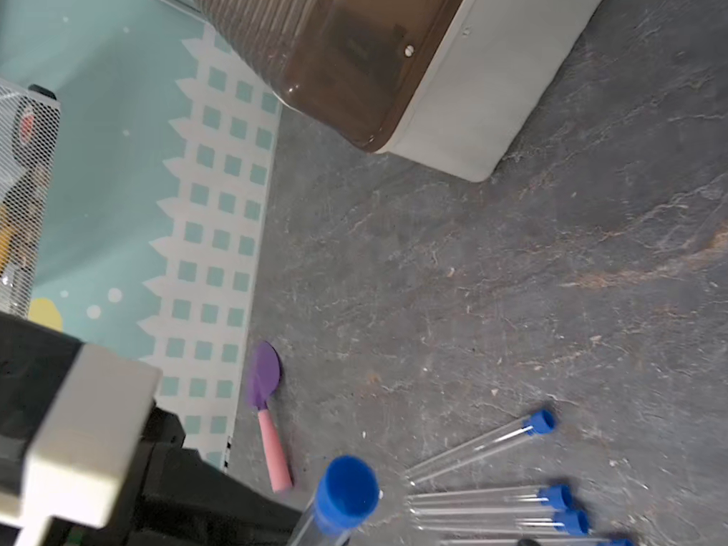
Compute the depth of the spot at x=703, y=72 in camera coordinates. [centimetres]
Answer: Around 34.3 centimetres.
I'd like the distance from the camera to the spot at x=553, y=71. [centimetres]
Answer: Around 41.2 centimetres.
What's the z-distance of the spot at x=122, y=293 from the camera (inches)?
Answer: Around 27.7 inches.
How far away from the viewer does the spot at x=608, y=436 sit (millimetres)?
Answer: Around 341 millimetres.
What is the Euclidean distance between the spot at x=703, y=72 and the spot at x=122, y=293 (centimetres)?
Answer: Around 70.4 centimetres.
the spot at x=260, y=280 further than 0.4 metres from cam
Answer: Yes.
